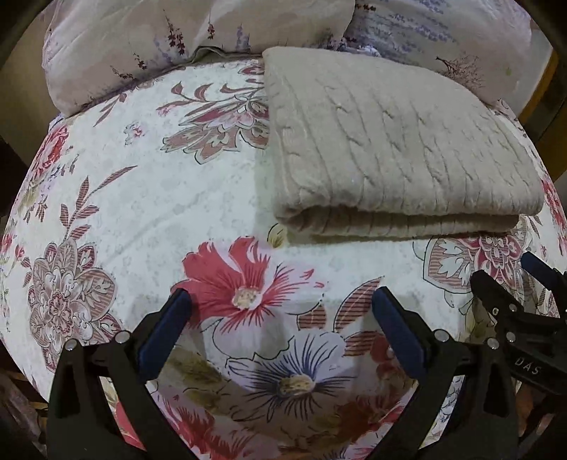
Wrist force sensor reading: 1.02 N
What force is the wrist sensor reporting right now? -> 1.02 N
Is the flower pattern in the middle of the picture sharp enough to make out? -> Yes, it's clear
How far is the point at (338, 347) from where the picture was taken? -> 10.6 cm
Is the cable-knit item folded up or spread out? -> It is folded up.
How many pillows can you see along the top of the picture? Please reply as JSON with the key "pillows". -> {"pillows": 2}
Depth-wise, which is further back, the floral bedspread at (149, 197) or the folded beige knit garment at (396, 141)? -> the floral bedspread
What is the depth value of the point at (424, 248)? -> 12.8 cm
